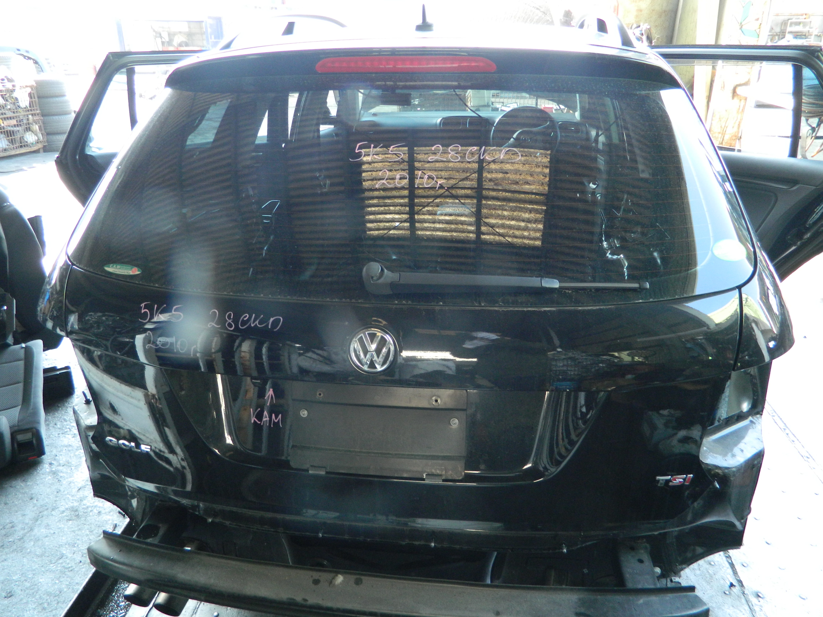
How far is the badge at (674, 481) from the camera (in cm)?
106.5
